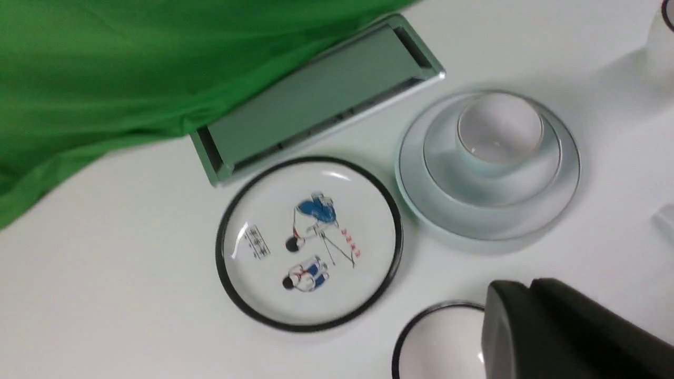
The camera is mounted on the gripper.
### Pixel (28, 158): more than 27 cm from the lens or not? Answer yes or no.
yes

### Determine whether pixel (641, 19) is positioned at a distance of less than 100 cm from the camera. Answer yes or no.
yes

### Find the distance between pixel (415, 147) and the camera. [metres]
0.505

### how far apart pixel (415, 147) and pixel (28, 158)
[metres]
0.431

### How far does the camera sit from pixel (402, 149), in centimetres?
50.7

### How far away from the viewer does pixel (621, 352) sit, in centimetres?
8.6

